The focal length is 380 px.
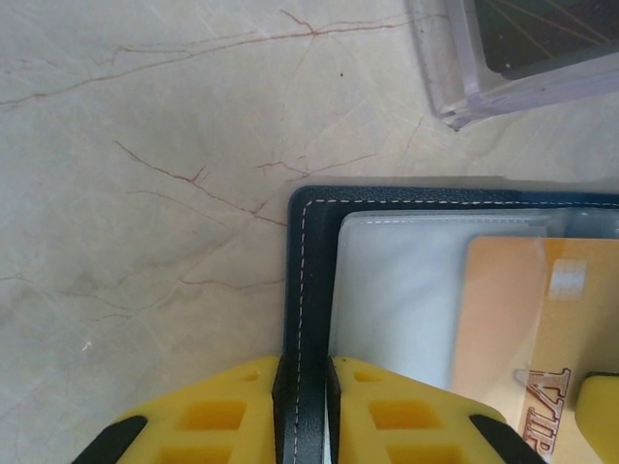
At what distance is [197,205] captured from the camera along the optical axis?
0.080 metres

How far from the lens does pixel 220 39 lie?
7.4 centimetres

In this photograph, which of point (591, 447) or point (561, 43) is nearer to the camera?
point (561, 43)

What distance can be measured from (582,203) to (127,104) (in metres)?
0.114

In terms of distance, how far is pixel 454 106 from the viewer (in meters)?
0.089

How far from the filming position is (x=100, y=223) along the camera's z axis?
7.6 cm

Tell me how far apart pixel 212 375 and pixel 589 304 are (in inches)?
3.78

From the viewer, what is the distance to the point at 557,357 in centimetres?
9.9

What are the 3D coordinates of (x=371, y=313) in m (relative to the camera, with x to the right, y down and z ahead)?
(0.017, 0.020, 0.093)

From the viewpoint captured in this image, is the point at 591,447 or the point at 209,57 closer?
the point at 209,57

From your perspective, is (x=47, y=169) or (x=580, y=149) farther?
(x=580, y=149)

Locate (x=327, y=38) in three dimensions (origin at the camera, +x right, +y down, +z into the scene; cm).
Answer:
(0.5, -4.1, 7.9)

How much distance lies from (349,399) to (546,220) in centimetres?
7.1

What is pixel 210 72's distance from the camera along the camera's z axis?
0.075 m

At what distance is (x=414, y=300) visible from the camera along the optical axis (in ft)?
0.307

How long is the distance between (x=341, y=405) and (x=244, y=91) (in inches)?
2.48

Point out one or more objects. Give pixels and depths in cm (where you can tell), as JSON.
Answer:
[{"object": "worktop", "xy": [145, 242], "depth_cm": 7.9}, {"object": "clear plastic box", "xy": [522, 58]}]

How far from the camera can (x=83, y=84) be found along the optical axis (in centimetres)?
7.0
